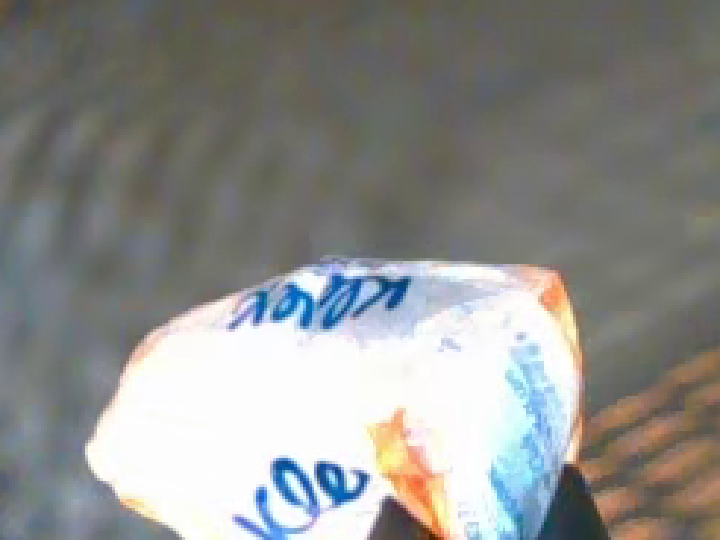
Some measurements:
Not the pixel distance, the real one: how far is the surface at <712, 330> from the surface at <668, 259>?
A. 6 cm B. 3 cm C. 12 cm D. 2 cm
B. 3 cm
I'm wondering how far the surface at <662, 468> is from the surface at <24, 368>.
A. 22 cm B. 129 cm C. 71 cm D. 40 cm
A. 22 cm
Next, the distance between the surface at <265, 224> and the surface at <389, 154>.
5 cm.
